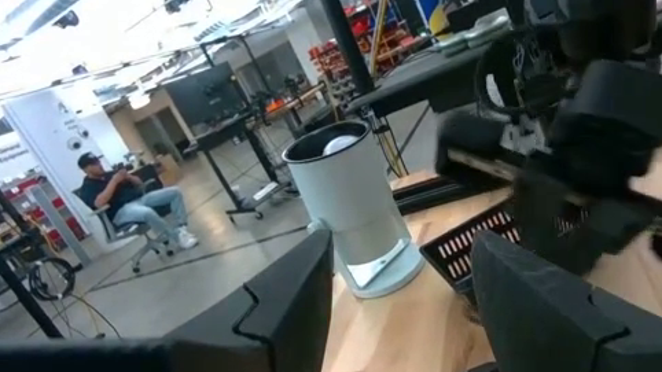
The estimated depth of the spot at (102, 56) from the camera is 441 centimeters.
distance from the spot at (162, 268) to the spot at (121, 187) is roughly 81 centimeters
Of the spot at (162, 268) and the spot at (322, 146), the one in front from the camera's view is the spot at (322, 146).
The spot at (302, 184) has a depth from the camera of 51 centimeters.
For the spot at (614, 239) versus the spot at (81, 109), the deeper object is the spot at (81, 109).
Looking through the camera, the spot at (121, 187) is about 404 centimeters away.
